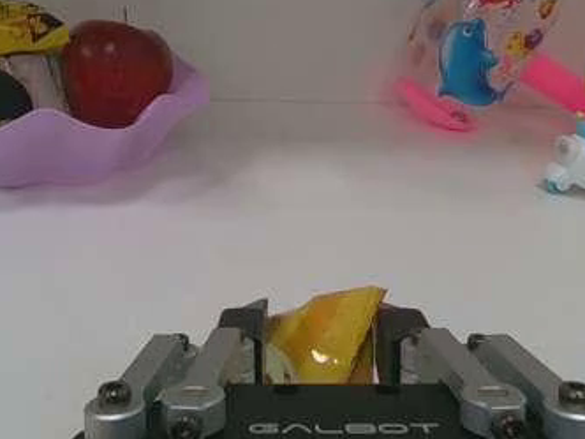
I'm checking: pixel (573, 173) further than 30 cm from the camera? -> yes
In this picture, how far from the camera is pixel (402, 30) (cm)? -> Somewhere near 62.3 cm.
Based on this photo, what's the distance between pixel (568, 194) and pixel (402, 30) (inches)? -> About 8.6 in apart.
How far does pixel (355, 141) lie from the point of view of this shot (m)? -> Estimated at 0.547 m.
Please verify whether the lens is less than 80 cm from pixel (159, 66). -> yes
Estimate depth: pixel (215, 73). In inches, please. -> It's roughly 23.1 in from the lens.
